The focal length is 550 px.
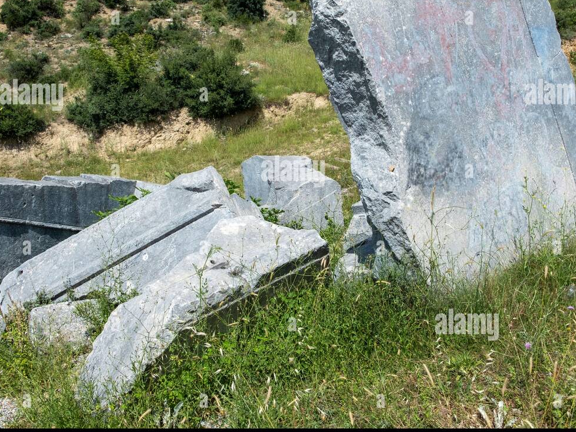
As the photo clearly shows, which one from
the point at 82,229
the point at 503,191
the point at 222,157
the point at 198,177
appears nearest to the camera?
the point at 503,191

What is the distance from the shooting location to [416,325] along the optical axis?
131 inches

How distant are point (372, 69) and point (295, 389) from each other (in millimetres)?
2195

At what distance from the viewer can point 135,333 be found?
3332 millimetres

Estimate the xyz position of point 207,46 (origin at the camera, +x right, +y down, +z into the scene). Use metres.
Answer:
(-2.80, -5.89, 19.00)

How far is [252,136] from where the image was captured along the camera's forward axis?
13.2 metres

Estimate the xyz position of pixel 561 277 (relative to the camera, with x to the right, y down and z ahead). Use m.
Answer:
(1.73, 0.39, 3.50)

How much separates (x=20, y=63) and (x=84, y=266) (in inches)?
569

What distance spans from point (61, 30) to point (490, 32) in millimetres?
19097

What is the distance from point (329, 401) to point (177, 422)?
2.65ft

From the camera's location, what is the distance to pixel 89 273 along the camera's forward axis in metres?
4.73

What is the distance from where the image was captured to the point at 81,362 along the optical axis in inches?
151

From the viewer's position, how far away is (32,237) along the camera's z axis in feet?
19.6

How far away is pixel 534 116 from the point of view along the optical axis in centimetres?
459

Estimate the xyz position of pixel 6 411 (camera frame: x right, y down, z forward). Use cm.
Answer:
(-178, 123, 354)

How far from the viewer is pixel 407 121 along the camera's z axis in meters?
3.88

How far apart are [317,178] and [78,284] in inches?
126

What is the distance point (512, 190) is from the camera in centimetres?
424

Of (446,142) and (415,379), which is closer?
(415,379)

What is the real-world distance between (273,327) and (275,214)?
2873mm
